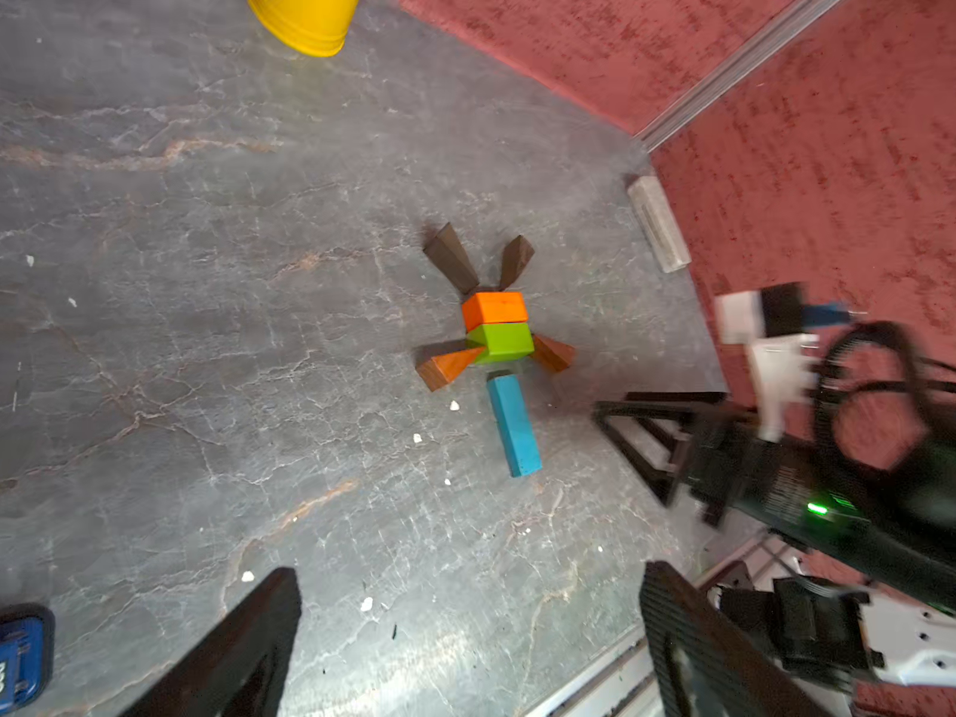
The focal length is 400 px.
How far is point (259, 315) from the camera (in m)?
0.29
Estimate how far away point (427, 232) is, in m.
0.41
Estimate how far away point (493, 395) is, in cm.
39.0
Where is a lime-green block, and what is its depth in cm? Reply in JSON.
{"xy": [508, 342], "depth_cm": 39.4}
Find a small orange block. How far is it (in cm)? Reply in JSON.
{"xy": [493, 307], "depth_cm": 39.5}
